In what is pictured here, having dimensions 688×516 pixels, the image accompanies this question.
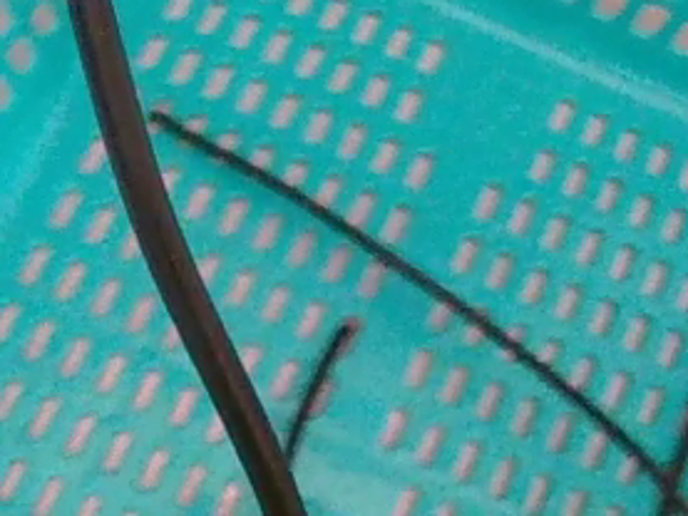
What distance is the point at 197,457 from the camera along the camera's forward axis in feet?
0.698

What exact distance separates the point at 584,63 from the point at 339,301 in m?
0.089

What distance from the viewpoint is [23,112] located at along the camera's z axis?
0.223m

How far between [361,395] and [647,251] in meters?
0.079

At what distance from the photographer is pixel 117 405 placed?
8.43 inches

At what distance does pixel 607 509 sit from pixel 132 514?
10.6 centimetres

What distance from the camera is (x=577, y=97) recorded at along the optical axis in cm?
24.9

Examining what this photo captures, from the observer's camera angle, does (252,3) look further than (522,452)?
Yes

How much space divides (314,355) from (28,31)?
96 mm

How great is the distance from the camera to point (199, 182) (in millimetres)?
231

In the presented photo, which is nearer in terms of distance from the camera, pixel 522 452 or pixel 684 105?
pixel 522 452

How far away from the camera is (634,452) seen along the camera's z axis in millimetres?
222

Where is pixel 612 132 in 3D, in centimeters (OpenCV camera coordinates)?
(6.7, -3.1, 24.7)

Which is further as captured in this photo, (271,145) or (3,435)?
(271,145)

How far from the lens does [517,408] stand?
22.5 centimetres

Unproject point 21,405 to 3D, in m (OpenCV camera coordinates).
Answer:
(-0.071, 0.033, 0.211)

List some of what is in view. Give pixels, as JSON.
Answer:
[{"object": "black cable", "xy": [187, 289]}]

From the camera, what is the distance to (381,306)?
22.8 centimetres
